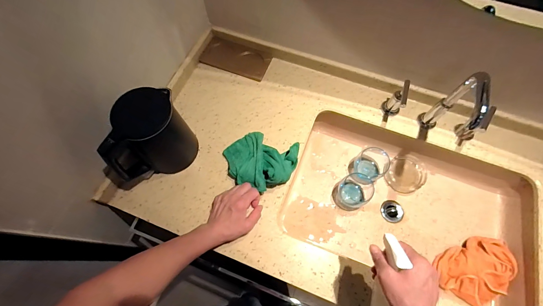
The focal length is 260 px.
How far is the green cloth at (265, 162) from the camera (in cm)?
61.8
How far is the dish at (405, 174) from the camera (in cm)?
74.7
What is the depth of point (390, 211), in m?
0.719
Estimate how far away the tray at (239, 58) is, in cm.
77.6
